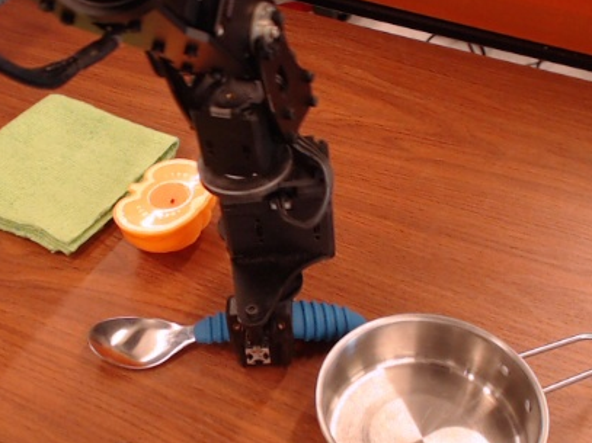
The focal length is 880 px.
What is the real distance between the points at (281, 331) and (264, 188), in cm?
7.2
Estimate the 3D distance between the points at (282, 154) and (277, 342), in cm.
8.7
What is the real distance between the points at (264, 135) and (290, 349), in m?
0.11
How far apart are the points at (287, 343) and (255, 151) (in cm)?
9.7
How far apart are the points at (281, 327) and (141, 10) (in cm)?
18.3
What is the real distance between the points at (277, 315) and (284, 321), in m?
0.005
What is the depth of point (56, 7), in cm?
27.0
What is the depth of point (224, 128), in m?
0.34
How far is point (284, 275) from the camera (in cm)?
38.1
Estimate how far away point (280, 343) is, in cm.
39.8
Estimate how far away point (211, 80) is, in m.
0.35
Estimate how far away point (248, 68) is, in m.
0.31
